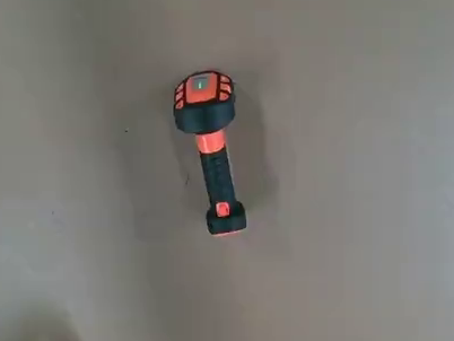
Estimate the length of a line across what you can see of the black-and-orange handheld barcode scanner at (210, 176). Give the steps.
Physical span ≈ 19.4 cm
Opposite edges: (201, 72), (216, 234)
Apparent span = √((216 - 201)² + (234 - 72)²) = 163 px
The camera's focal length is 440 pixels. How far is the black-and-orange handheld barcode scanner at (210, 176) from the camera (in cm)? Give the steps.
Distance from the camera = focal length × physical span / apparent span = 440 × 19.4 / 163 = 52.4 cm
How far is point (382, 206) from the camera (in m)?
0.573
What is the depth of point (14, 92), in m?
0.564
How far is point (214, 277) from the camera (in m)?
0.611
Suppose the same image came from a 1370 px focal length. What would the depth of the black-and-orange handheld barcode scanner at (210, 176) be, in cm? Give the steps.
Distance from the camera = focal length × physical span / apparent span = 1370 × 19.4 / 163 = 163.1 cm
